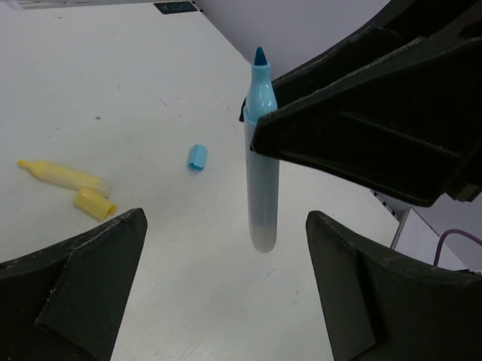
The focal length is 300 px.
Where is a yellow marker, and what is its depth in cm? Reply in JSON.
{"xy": [47, 171], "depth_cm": 33.5}
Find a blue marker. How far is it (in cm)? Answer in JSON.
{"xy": [261, 168], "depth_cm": 13.0}
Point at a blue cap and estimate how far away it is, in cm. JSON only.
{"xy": [198, 157], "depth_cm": 44.5}
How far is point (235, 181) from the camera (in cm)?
47.5
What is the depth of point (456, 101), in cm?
10.4
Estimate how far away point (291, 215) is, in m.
0.497
